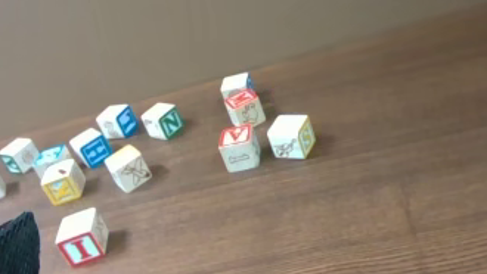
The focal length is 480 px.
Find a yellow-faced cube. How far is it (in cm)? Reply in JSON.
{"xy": [62, 180], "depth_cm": 47.7}
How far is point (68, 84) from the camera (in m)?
0.654
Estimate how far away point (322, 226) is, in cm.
35.6
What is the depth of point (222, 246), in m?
0.365
